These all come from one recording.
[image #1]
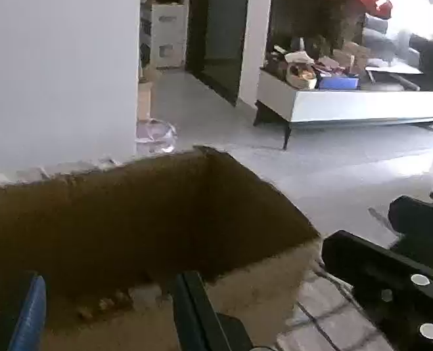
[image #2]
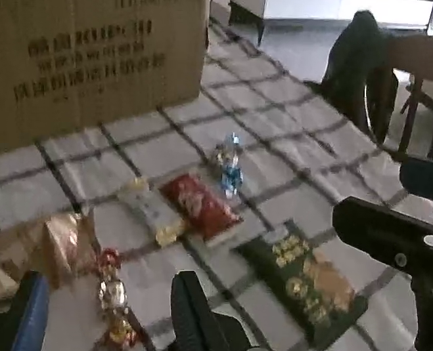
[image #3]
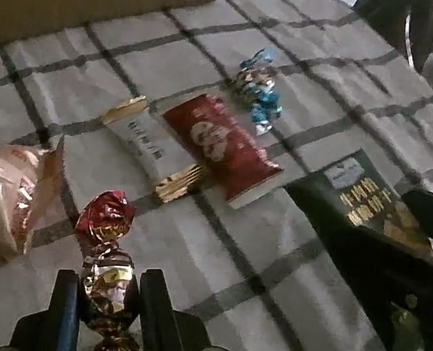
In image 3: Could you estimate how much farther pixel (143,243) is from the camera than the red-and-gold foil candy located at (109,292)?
0.05 metres farther.

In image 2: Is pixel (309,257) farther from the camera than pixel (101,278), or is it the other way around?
My answer is pixel (309,257).

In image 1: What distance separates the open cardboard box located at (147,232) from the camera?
It's roughly 0.38 metres from the lens.

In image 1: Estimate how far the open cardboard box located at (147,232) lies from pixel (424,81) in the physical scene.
They're about 3.40 metres apart.

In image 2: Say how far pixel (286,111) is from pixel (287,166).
Somewhere around 0.09 metres.

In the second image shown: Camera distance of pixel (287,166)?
It's about 0.34 metres away.

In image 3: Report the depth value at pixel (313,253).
0.18 metres.

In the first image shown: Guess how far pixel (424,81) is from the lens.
The depth is 3.08 metres.

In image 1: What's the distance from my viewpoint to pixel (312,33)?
Somewhere near 2.56 metres.

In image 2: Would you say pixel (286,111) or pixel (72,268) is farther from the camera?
Pixel (286,111) lies farther out.

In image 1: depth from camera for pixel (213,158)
The camera is 0.38 metres from pixel (213,158).

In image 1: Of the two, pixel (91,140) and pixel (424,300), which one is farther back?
Pixel (91,140) is further.

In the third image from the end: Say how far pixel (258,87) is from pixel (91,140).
That's roughly 1.41 metres.

